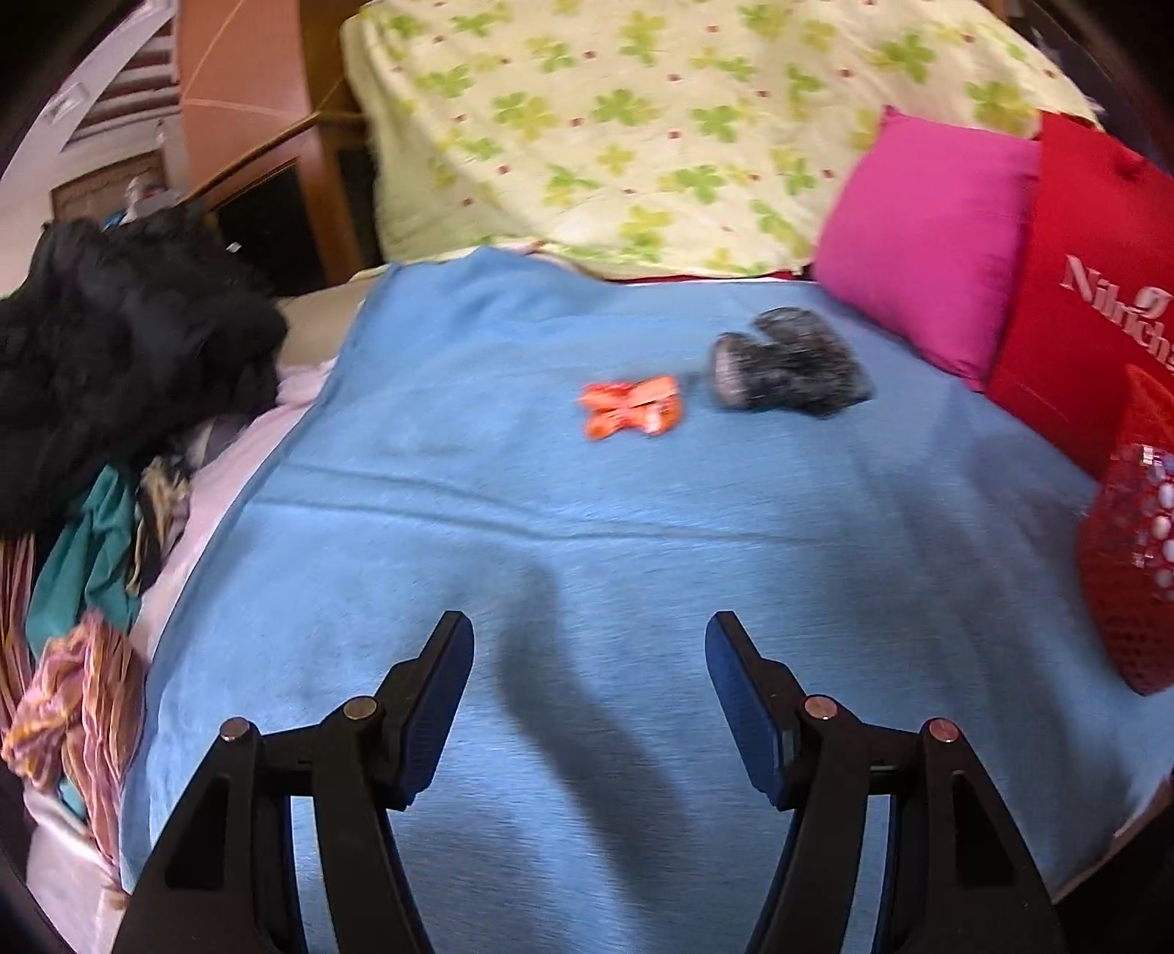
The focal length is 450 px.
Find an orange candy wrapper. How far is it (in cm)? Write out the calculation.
Location: (631, 406)
Edges: (588, 413), (682, 402)
Span in pixels = sqrt((682 - 588)^2 + (413 - 402)^2) = 95 px
Physical span: about 7.2 cm
Depth = focal length * physical span / span in pixels = 450 * 7.2 / 95 = 34.1 cm
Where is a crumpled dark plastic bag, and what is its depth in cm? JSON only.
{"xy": [789, 361], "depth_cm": 29.7}
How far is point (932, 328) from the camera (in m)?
0.36
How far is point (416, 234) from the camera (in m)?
0.82
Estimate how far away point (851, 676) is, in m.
0.17
